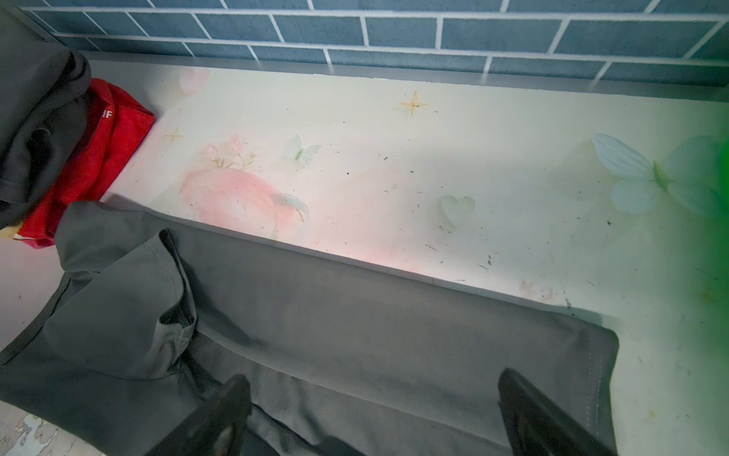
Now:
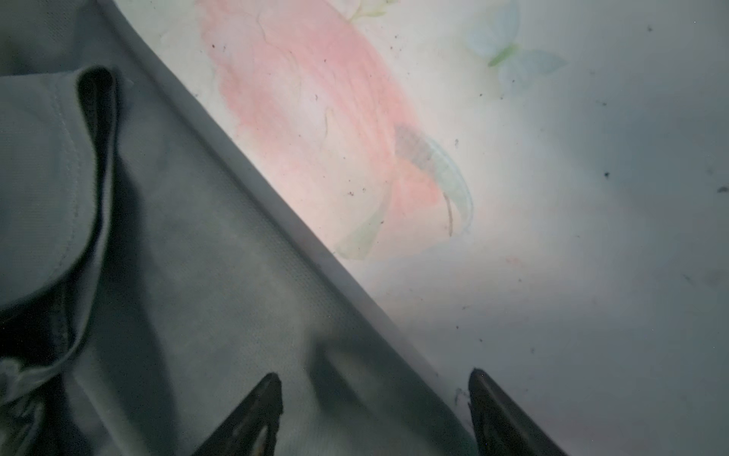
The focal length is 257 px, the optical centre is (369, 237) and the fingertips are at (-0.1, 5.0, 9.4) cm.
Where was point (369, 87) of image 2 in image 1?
[256, 188]
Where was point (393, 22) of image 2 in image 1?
[257, 162]
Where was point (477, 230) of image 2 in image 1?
[312, 214]
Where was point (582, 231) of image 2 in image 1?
[347, 195]
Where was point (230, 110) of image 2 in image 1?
[206, 223]
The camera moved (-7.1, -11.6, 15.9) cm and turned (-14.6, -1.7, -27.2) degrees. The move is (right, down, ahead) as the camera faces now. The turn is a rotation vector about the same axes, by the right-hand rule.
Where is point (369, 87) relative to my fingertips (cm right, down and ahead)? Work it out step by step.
In image 1: (256, 188)
Lens distortion: small
With the camera's turn undone = (256, 188) rotated by (14.6, 1.7, 27.2) degrees = (307, 67)
Parallax in x = 307 - 369 = -62 px
Pixels from centre = 307 - 369 = -62 px
Depth = (focal length * move right - pixels from centre * move ahead) / parallax = (257 * (-7.1) - (-62) * 15.9) / (-62) = (-1824.7 - (-985.8)) / (-62) = -838.9 / (-62) = 13.5 cm
Right of the camera ≈ 0.0 cm
Down from the camera ≈ -7.4 cm
Offset = (right, down, depth) - fingertips = (0.0, -7.4, 13.5) - (-0.1, 5.0, 9.4) = (0.1, -12.4, 4.1) cm
Would closing now pinch that exact spot? no
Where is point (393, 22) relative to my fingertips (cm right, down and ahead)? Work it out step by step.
In image 1: (257, 162)
Lens distortion: small, but non-square pixels can throw off triangulation
Estimated depth ≈ 13.0 cm
Right of the camera ≈ 1.2 cm
Down from the camera ≈ -10.2 cm
Offset = (right, down, depth) - fingertips = (1.2, -10.2, 13.0) - (-0.1, 5.0, 9.4) = (1.3, -15.2, 3.6) cm
Would closing now pinch that exact spot? no
